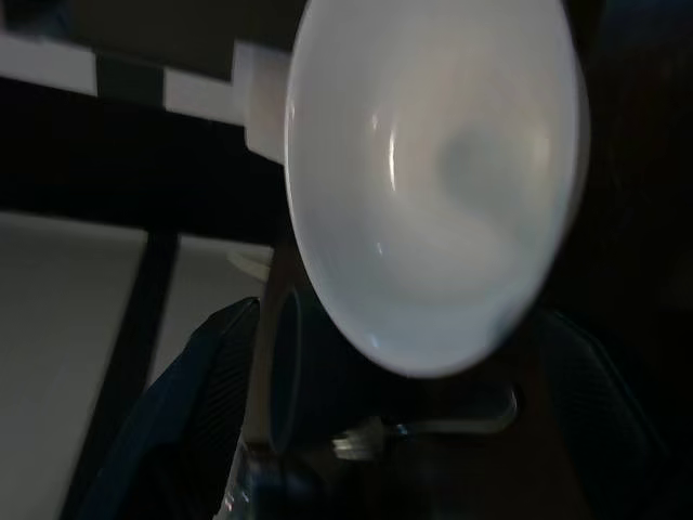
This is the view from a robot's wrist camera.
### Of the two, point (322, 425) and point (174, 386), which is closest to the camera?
The nearer one is point (174, 386).

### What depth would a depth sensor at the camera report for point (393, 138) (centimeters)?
19.7 cm.

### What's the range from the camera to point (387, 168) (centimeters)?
The depth is 20.1 cm.

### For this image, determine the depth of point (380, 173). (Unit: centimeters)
Estimated at 20.2 cm.

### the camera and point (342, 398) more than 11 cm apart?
Yes

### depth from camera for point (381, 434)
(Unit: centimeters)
I'd say 22.8 cm.

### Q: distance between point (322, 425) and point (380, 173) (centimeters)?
They're about 12.9 cm apart.

